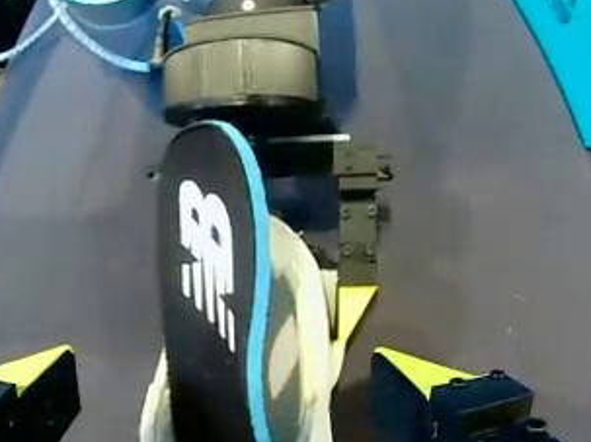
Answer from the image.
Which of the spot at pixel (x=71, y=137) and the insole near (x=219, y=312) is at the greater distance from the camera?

the spot at pixel (x=71, y=137)

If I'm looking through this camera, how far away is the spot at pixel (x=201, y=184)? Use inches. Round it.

5 inches

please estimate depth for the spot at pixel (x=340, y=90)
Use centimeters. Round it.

32 centimeters

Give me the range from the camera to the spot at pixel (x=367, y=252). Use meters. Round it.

0.21 meters

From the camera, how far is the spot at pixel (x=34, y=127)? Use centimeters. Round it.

39 centimeters

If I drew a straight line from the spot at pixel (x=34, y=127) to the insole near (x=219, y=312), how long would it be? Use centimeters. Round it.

40 centimeters

